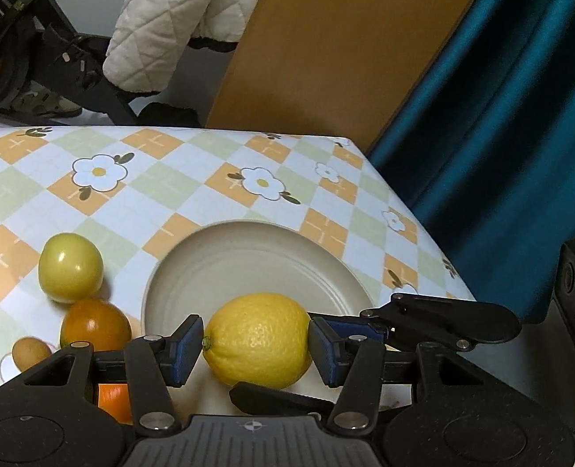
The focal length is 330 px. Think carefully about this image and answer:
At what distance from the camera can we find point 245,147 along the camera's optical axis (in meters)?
0.41

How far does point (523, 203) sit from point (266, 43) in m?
0.50

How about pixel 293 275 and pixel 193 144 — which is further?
pixel 193 144

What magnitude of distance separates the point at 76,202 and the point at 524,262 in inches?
25.10

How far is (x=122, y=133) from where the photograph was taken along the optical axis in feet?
1.07

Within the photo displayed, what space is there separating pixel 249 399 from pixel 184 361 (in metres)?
0.05

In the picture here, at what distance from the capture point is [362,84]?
53.0cm

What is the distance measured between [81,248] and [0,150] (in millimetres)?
189

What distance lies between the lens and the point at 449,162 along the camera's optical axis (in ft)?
1.73

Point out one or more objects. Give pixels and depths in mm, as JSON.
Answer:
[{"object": "small brownish fruit", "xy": [30, 351], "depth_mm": 135}, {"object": "beige plate", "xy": [262, 252], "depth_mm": 286}, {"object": "green apple", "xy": [70, 268], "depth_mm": 167}, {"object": "table", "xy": [182, 194], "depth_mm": 305}, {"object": "orange", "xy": [96, 325], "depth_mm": 154}, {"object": "lemon", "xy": [257, 340], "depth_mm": 143}]

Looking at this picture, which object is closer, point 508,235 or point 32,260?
point 32,260

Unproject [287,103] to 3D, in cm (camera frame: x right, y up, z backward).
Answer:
(0.4, 23.1, -55.7)

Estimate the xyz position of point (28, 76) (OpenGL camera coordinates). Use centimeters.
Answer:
(-81.4, 52.4, -72.7)

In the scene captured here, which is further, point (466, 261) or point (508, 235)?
point (466, 261)

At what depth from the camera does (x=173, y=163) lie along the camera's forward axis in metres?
0.33

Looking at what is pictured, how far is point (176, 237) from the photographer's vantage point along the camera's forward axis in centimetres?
26.9

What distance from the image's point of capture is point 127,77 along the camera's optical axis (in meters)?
0.57

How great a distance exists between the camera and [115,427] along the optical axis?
4.9 cm
